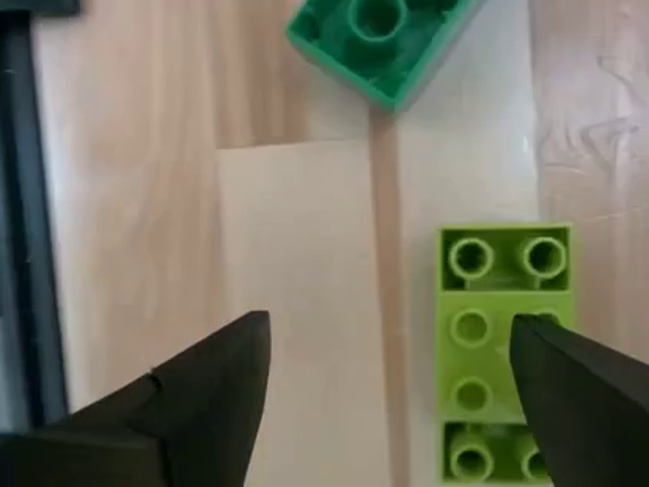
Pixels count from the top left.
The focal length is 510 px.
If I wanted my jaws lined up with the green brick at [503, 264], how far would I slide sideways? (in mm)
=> 28mm to the right
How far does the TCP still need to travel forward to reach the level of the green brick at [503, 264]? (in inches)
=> 0.7in
